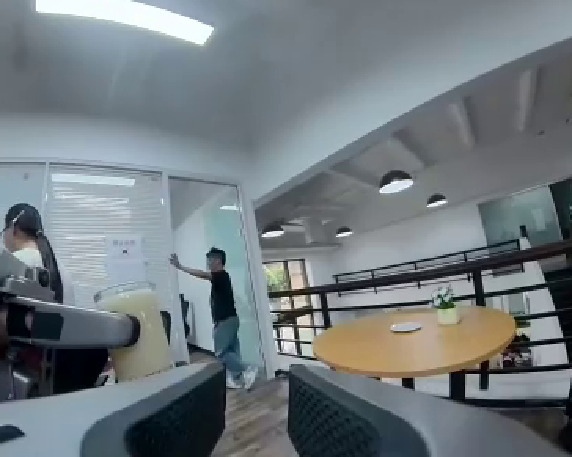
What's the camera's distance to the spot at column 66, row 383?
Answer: That's 14.3 cm.
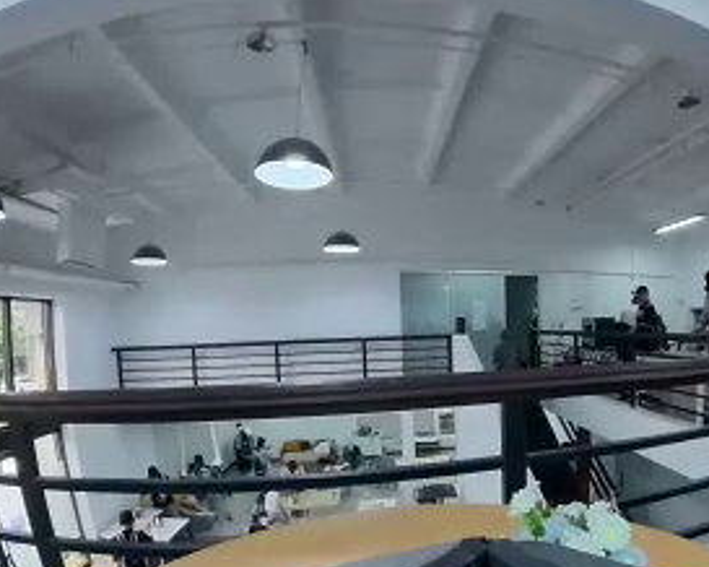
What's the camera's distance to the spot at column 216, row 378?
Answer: That's 726.4 cm.
